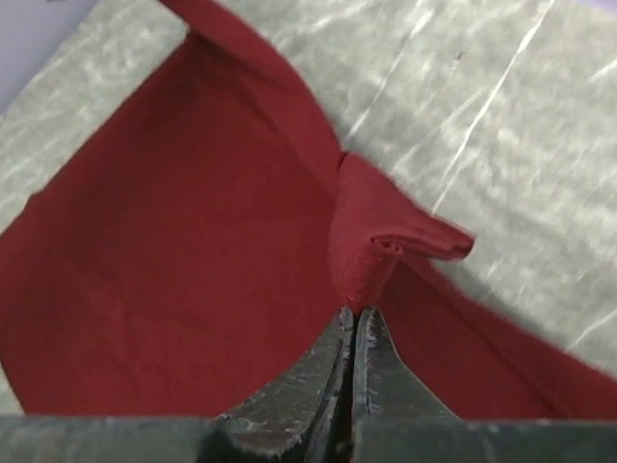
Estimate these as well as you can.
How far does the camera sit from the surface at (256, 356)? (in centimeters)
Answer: approx. 44.3 centimeters
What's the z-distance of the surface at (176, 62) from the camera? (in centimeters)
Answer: approx. 63.5 centimeters
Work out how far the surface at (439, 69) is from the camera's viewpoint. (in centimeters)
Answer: approx. 47.0 centimeters
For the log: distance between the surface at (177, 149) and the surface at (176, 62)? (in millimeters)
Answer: approx. 117 millimeters
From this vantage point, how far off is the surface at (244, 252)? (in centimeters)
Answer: approx. 48.7 centimeters
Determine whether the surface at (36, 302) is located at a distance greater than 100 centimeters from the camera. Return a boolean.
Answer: false
